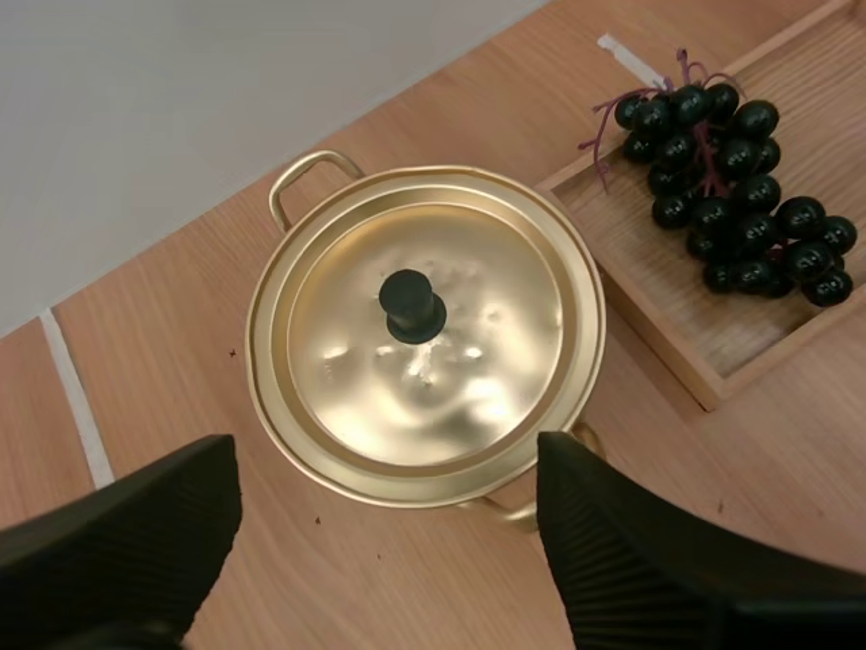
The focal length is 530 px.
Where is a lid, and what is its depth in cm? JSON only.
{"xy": [425, 332], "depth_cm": 23.3}
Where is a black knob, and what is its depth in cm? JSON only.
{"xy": [410, 304], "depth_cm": 21.8}
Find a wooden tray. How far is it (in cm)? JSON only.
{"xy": [720, 341], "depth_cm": 28.2}
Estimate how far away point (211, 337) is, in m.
0.34
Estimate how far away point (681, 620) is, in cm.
5.8
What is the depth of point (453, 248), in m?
0.26
